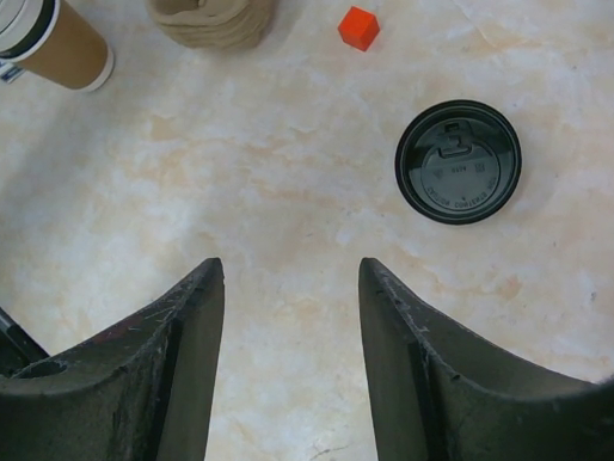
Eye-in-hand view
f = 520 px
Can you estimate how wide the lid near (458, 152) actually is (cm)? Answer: 9.2 centimetres.
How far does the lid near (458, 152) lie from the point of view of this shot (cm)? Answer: 39.7 centimetres.
